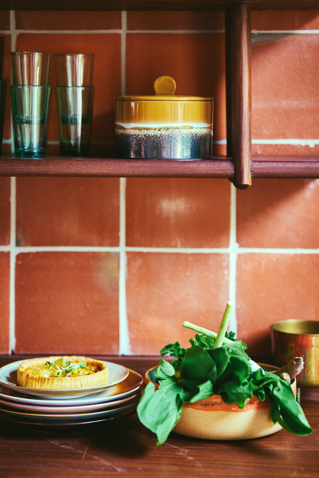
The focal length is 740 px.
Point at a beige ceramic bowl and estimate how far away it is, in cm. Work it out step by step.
Position in the image: (225, 416)
Endpoints: (145, 382), (281, 426)
Span in the image = √((281 − 145)² + (426 − 382)²) = 143 px
Actual span ≈ 18.9 cm
Depth = focal length × actual span / span in the image = 740 × 18.9 / 143 = 97.8 cm
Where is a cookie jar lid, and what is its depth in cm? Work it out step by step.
Position in the image: (164, 93)
Endpoints: (116, 98), (211, 96)
Span in the image = √((211 − 116)² + (98 − 96)²) = 95 px
Actual span ≈ 13.9 cm
Depth = focal length × actual span / span in the image = 740 × 13.9 / 95 = 108.3 cm
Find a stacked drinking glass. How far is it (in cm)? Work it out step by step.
Position in the image: (30, 102)
Endpoints: (30, 51), (30, 157)
Span in the image = 157 − 51 = 106 px
Actual span ≈ 15.1 cm
Depth = focal length × actual span / span in the image = 740 × 15.1 / 106 = 105.4 cm
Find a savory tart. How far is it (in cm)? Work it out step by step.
Position in the image: (62, 372)
Endpoints: (17, 373), (107, 371)
Span in the image = √((107 − 17)² + (373 − 371)²) = 90 px
Actual span ≈ 12.8 cm
Depth = focal length × actual span / span in the image = 740 × 12.8 / 90 = 105.2 cm
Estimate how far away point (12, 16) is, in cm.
117.4
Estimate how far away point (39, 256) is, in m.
1.216
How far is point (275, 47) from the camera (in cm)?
116.7
